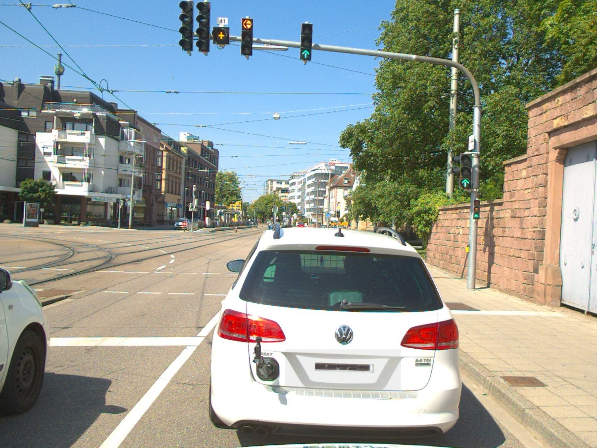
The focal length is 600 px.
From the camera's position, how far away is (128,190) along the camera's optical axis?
75.9m

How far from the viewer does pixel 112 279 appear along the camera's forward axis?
48.0ft

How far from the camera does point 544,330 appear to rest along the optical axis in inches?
328

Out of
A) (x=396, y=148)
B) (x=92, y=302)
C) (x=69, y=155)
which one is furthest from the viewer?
(x=69, y=155)

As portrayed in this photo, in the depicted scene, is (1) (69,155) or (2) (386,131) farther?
(1) (69,155)

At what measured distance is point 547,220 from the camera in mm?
11655

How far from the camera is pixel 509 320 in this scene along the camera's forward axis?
9242 millimetres

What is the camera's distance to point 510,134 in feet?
67.8

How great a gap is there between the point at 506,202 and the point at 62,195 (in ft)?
214

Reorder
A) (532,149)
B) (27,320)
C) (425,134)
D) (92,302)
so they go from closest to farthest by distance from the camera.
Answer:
(27,320) < (92,302) < (532,149) < (425,134)

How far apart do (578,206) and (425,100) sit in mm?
14641

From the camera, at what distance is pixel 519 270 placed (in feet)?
42.5

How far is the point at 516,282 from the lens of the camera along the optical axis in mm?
13149

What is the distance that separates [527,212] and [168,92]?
13.0 meters

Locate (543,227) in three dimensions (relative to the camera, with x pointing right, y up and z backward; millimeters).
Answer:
(4813, -58, -11661)

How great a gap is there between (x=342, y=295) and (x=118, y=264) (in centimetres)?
1670

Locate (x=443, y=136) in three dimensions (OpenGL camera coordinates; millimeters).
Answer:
(6320, 3637, -26128)

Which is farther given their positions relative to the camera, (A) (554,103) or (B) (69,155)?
(B) (69,155)

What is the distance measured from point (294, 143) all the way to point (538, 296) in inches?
1864

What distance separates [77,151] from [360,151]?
168 feet

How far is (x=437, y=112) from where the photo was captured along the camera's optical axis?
24.9 meters

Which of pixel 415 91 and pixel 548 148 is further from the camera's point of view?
pixel 415 91

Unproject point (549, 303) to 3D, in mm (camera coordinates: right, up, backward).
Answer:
(4784, -1448, -11333)
